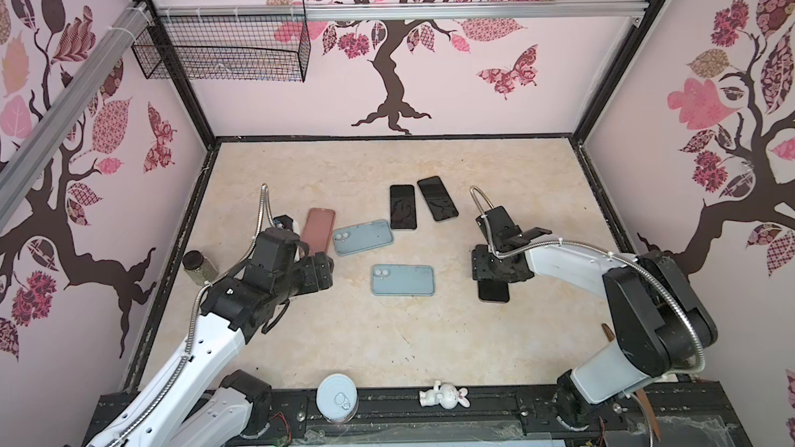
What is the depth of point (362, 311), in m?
0.890
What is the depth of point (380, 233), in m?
1.014
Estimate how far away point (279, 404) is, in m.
0.764
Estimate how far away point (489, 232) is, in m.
0.761
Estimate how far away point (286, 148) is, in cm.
122.0
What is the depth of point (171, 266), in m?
1.010
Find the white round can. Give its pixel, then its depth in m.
(337, 399), 0.721 m
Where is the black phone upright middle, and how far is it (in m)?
(402, 197), 1.092 m
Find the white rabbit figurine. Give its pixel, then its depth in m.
(445, 395), 0.746 m
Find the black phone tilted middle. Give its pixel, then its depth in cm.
(435, 194), 108.3 cm
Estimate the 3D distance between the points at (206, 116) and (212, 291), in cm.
79.1
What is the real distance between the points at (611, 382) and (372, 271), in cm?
52.2
